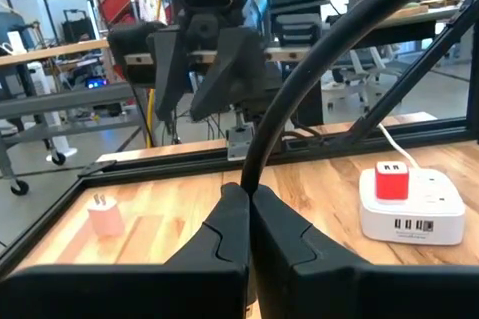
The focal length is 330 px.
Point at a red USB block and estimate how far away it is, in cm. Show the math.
Location: (392, 171)
Edges: (392, 162), (392, 199)
Apparent size = 199 - 162 = 37 px
True size ≈ 4.3 cm
Distance from the camera = focal length * true size / apparent size = 330 * 4.3 / 37 = 38.4 cm
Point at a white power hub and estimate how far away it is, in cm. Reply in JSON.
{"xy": [421, 220], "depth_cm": 34.0}
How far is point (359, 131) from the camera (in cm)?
56.4
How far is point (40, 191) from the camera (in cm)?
237.8
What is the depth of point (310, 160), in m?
0.578
